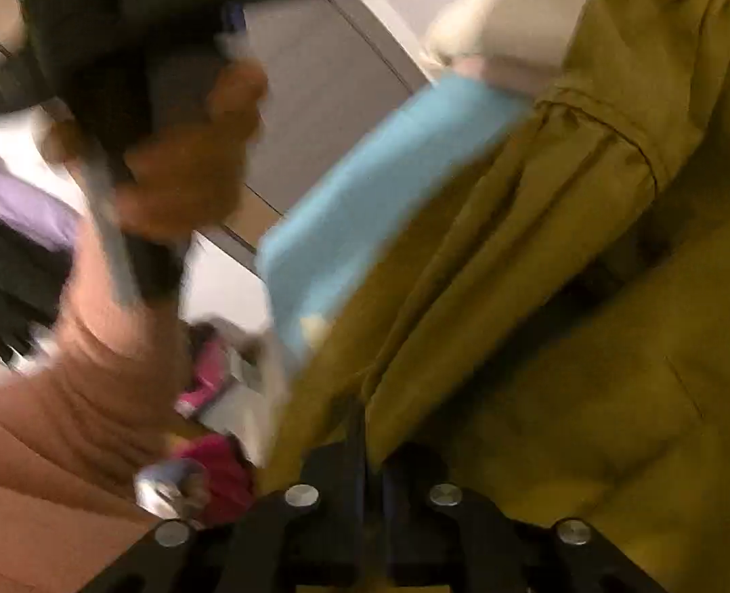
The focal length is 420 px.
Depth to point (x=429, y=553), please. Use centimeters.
about 7.0 cm
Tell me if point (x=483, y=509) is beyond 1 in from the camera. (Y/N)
Y
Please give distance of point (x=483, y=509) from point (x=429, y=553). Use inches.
about 0.6 in
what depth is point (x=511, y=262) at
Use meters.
about 0.099 m
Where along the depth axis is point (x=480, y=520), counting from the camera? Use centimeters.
about 7.1 cm
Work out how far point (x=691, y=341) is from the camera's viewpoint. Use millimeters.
about 97 mm
